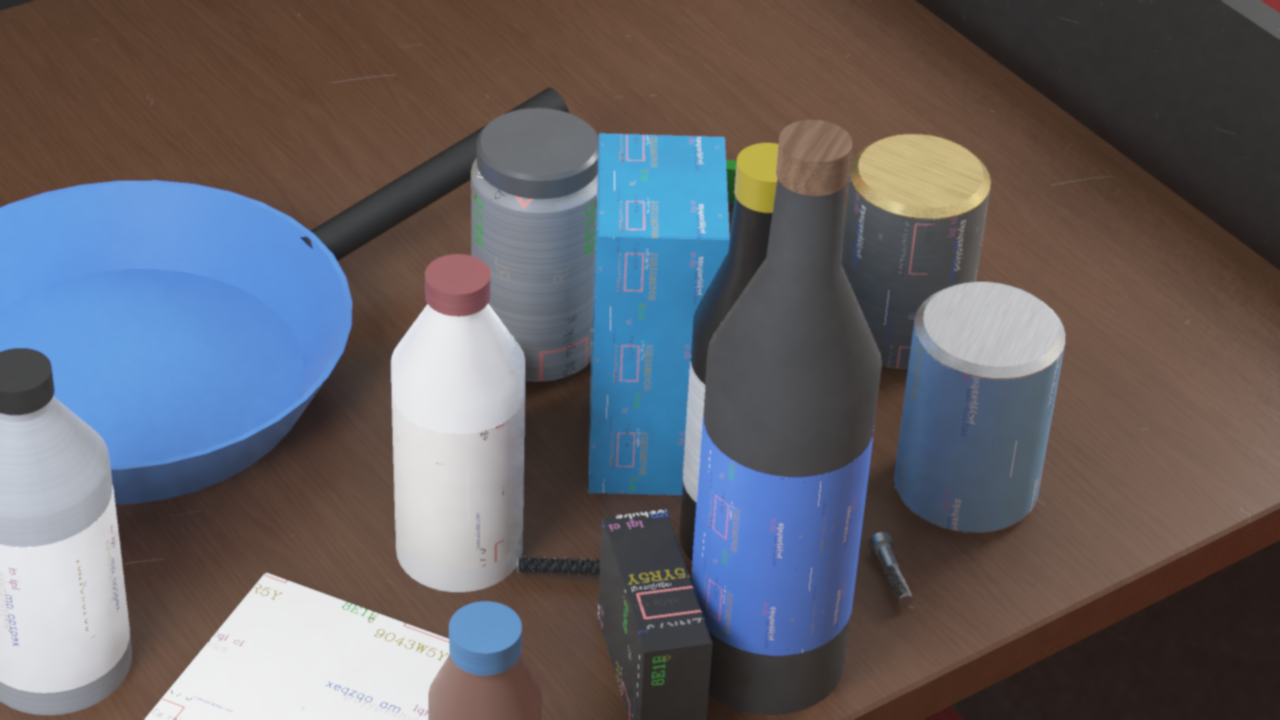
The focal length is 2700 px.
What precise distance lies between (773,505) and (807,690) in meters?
0.122

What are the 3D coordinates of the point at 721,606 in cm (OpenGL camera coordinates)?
(3.7, -11.3, -123.2)

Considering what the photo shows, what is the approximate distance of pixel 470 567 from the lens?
1309 millimetres

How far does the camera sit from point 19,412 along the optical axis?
1.155 metres

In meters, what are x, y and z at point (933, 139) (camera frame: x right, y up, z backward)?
(0.157, 0.118, -1.440)

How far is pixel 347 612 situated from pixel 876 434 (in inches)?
12.13

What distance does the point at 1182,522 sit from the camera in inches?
54.22

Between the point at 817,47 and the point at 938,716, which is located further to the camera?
the point at 938,716

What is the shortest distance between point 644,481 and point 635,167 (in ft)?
0.544

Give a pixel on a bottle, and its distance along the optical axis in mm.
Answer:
(787, 448), 1157 mm

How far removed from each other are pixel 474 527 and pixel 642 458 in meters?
0.110

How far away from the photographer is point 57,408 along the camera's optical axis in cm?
117.5

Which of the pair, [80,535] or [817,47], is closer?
[80,535]

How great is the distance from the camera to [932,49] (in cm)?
171.0

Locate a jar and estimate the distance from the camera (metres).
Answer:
(539, 233), 1.372 metres

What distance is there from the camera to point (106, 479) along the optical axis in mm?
1193

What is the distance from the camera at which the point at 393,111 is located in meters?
1.634

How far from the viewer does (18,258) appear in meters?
1.474

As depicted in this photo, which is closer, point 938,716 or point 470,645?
point 470,645
